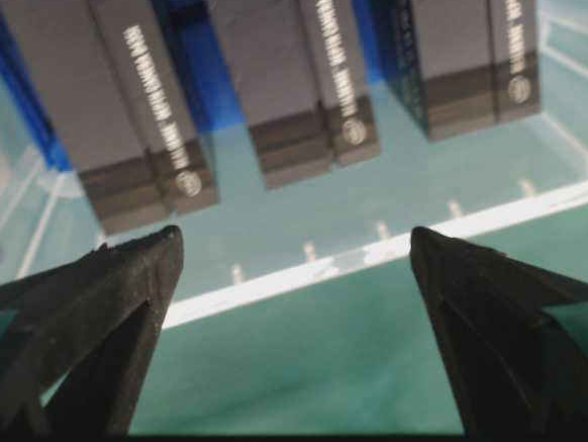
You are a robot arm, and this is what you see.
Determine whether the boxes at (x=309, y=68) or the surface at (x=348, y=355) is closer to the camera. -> The nearer one is the boxes at (x=309, y=68).
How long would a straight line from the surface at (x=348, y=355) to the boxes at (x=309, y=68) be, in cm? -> My estimate is 28.7 cm.
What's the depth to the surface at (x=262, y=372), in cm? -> Roughly 49.2 cm.
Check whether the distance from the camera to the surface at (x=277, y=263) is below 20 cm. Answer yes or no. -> no
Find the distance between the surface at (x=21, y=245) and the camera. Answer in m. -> 0.295 m from the camera.
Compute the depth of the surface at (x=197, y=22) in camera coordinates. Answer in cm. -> I'd say 33.1 cm.
